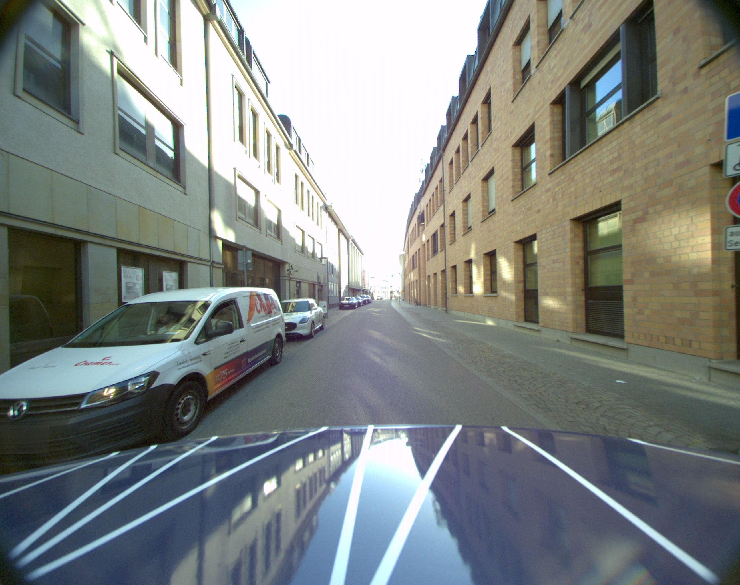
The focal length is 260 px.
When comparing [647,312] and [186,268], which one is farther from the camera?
[186,268]

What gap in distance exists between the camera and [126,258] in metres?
6.33

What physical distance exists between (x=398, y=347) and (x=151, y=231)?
758 centimetres

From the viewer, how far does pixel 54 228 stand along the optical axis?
4.75 metres

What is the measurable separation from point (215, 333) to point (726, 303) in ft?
26.8

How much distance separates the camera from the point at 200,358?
3.38m

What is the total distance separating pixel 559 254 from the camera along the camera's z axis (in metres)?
7.60

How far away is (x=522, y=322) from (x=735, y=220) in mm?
8452

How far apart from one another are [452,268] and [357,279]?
39.1m

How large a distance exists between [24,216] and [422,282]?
29065 mm

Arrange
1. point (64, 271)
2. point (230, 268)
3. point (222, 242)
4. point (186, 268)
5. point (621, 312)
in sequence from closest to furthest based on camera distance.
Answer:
point (64, 271) < point (621, 312) < point (186, 268) < point (222, 242) < point (230, 268)

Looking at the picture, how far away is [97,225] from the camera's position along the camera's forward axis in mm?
5534

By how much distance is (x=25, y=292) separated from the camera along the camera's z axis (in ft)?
14.5

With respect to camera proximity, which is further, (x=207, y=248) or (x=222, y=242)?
(x=222, y=242)

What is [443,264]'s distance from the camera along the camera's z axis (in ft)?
69.5

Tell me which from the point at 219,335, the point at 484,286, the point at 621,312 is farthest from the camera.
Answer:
the point at 484,286

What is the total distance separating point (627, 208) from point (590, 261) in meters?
1.79

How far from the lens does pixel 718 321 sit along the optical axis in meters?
4.12

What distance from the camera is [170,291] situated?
781cm

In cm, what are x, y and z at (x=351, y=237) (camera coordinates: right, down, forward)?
(-341, -1003, 4498)

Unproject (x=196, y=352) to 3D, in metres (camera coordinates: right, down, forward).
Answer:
(-2.23, 0.72, 3.30)

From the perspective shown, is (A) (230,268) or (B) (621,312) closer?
(B) (621,312)

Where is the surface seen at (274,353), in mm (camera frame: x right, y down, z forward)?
(-2222, 1321, 5956)
